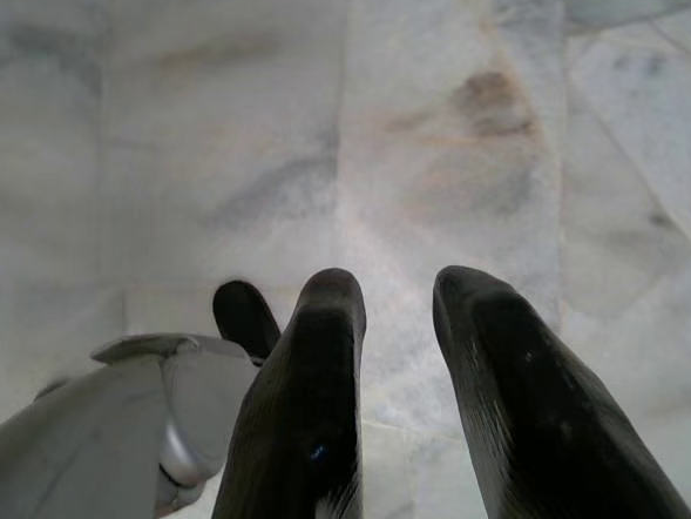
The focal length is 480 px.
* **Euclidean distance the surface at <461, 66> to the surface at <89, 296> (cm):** 61.7
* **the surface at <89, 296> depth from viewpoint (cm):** 65.2
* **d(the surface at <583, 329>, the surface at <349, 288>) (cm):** 69.9
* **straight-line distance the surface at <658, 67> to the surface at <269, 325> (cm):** 68.9
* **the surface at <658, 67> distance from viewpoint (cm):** 70.1
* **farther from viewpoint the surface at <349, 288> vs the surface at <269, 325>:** surface at <269, 325>
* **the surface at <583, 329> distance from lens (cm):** 68.7
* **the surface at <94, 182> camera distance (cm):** 65.6
